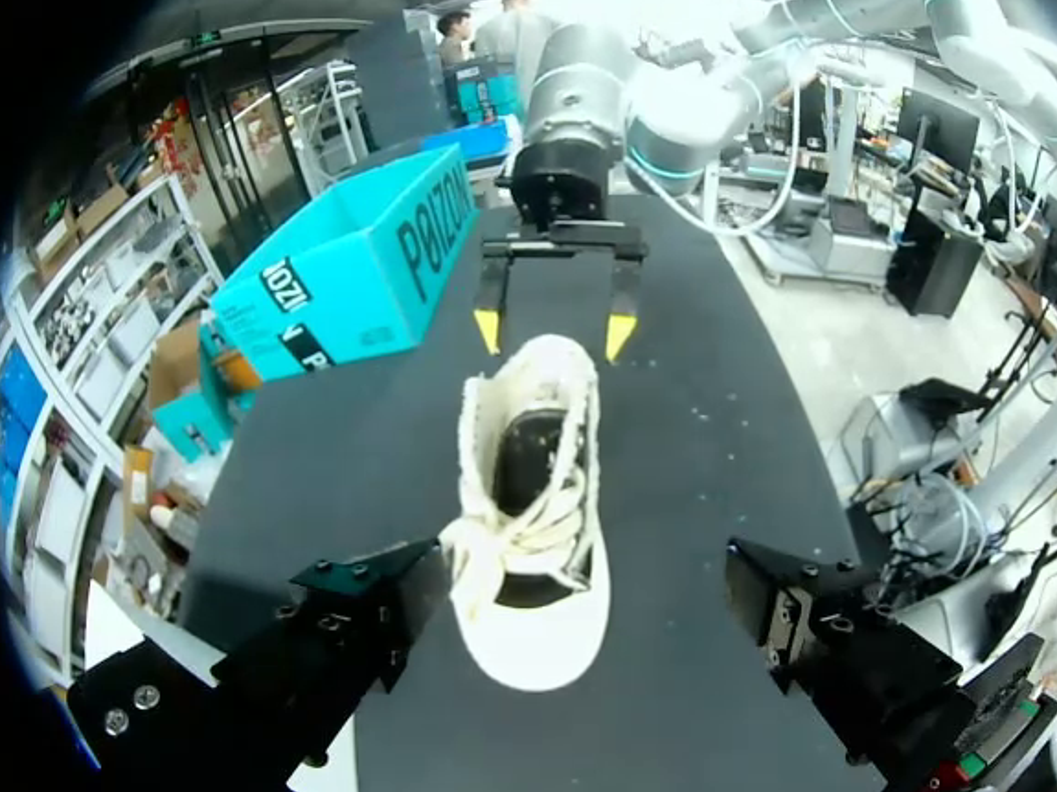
Prompt: If the picture were gradually cropped from its left side, which of the shoe near (524,543) or the shoebox near (344,285) would survive longer?
Response: the shoe

Prompt: Suppose two grippers wait at opposite side edges of the image. Which one, right or left, has the longer reach to the shoebox near (344,285)?
Response: right

